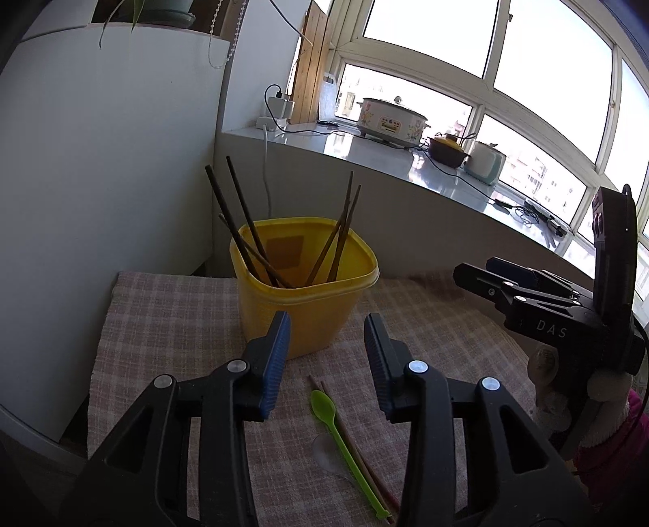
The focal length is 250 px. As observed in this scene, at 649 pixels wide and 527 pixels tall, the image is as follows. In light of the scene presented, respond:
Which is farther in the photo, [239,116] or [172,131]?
[239,116]

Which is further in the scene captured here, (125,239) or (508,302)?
(125,239)

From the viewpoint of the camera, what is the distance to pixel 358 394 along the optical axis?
270mm

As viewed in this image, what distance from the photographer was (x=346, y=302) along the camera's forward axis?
0.246m

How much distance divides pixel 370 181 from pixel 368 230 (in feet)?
0.321

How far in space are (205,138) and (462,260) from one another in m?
0.570

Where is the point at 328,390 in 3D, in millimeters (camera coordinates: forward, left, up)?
(267, -4, -160)

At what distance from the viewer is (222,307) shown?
328 millimetres

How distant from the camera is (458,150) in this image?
80.1cm

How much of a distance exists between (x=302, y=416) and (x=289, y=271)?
186 millimetres

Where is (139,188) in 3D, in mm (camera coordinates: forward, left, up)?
(301, 289, 106)

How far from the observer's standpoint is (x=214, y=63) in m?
0.320

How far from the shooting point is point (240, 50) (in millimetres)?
351

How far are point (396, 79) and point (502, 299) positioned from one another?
1149mm

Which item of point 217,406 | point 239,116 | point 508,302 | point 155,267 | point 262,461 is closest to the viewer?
point 217,406

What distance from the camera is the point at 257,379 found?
7.3 cm

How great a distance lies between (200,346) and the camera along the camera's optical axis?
0.884ft

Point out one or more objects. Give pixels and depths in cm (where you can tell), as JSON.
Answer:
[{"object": "clear spoon", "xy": [328, 451]}, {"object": "yellow tub", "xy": [304, 291], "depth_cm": 20.1}]
